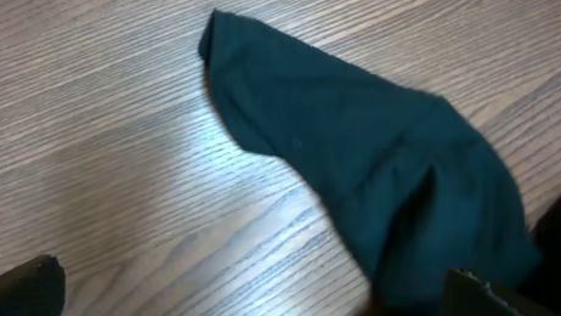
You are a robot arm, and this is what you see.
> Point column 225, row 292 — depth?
About 29.4 centimeters
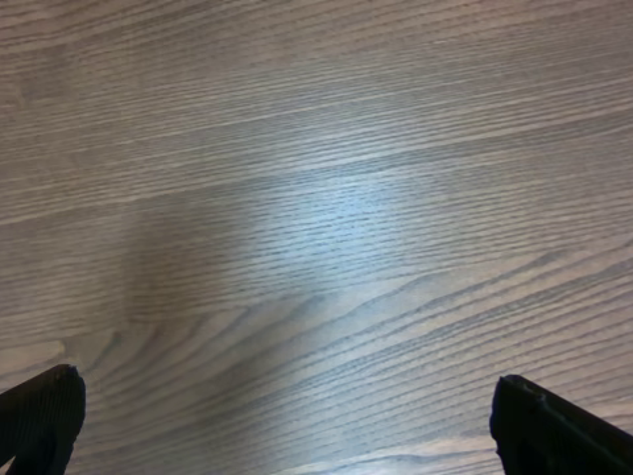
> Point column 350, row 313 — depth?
About 31.5 centimeters
